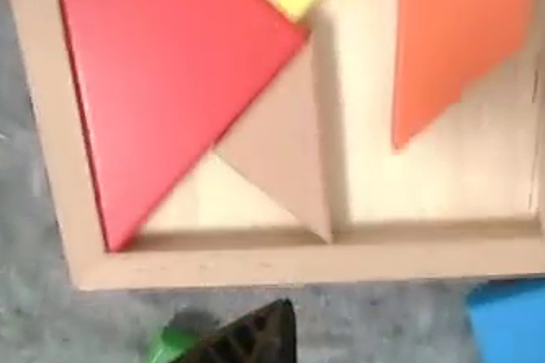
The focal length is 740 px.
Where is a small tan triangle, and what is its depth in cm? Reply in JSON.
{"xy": [274, 146], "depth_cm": 17.1}
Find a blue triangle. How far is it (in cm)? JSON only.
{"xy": [517, 318], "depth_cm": 18.5}
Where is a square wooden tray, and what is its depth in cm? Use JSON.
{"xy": [488, 195], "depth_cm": 17.7}
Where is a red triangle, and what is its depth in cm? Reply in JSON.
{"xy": [175, 43], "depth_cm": 15.8}
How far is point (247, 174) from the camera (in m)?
0.174
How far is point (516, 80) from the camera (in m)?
0.167
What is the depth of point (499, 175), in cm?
17.5
